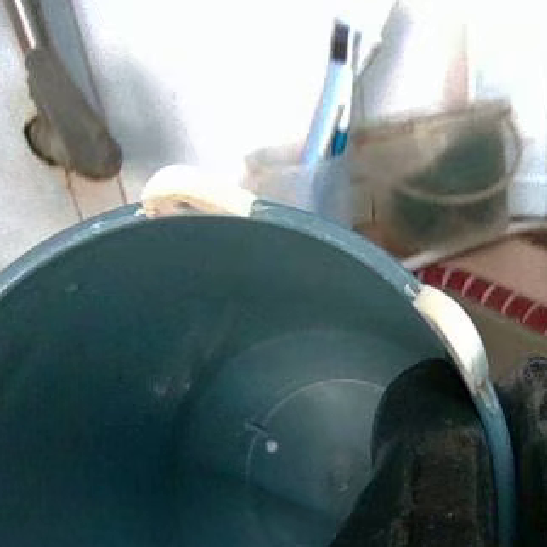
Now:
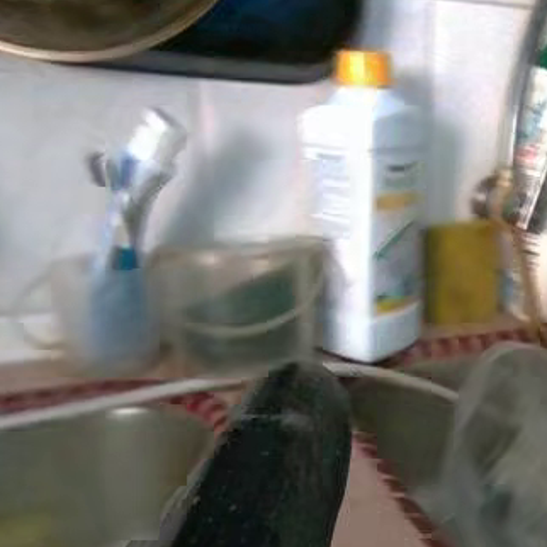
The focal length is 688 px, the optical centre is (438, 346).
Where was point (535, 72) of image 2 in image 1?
out of view
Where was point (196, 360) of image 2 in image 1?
[422, 236]
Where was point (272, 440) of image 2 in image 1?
on the gripper
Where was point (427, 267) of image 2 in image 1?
hidden
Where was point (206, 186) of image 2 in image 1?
hidden
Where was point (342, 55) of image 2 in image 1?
out of view
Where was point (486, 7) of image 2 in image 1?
out of view
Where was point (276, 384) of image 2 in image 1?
on the gripper
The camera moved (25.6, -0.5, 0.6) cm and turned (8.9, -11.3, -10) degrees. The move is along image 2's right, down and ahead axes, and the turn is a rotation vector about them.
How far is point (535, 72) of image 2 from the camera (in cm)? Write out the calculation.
Same point in image 1: out of view, so can't triangulate
Estimated depth ≈ 57.6 cm
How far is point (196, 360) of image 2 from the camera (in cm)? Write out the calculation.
Same point in image 1: (422, 236)
Lens distortion: small
Corrected for the turn = (422, 236) rotated by (-8.9, 11.3, 10) degrees = (568, 353)
Disparity in x = 568 - 196 = 372 px
Pixels from centre = 568 - 438 = 130 px
Depth = (focal length × move right - pixels from centre × move ahead) / disparity = (688 × 25.6 - 130 × 0.6) / 372 = (17612.8 - 78) / 372 = 17534.8 / 372 = 47.1 cm
